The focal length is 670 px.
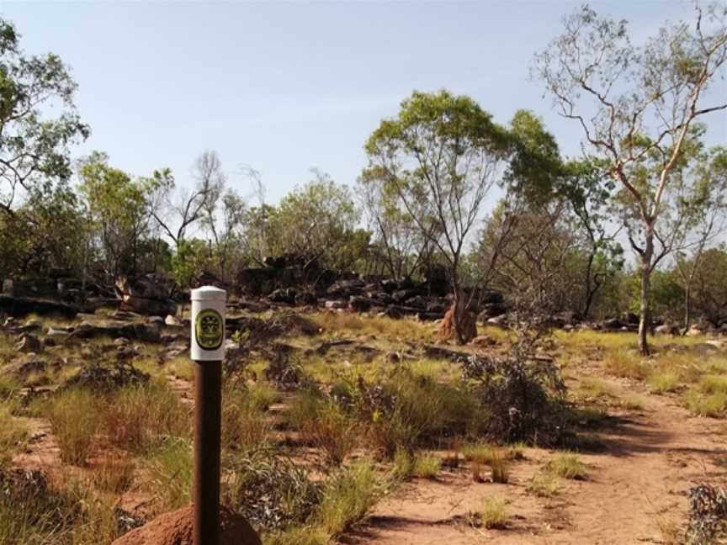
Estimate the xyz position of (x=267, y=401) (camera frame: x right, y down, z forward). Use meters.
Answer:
(-1.54, 2.06, 10.63)

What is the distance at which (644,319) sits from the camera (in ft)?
70.8

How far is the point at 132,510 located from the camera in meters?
5.18

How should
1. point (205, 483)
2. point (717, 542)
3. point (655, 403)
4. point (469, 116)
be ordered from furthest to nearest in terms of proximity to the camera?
point (469, 116) → point (655, 403) → point (717, 542) → point (205, 483)

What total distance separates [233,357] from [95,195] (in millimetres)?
33341

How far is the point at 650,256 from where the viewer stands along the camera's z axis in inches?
852

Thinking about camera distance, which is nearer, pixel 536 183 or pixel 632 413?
pixel 632 413

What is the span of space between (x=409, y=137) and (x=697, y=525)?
19.1 meters

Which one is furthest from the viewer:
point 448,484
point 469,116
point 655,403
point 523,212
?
point 523,212

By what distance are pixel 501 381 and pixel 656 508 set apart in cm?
376

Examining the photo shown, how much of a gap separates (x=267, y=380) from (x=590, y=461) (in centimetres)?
632

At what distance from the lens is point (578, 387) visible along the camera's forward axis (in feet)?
49.4

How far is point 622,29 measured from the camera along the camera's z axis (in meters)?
21.4

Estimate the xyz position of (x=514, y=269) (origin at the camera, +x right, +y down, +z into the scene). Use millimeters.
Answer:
(9356, -182, 41312)

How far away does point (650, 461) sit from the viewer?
873 cm

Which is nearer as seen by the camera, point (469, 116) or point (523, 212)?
point (469, 116)

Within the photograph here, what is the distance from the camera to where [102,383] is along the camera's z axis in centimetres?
980

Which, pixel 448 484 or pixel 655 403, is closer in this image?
pixel 448 484

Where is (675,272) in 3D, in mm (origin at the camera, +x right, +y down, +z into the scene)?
(23753, 32, 50812)

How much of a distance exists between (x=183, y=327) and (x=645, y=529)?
2044cm

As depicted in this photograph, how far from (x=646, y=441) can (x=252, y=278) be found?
37.3 meters

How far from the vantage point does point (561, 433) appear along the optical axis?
31.8ft

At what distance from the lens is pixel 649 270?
72.2 feet
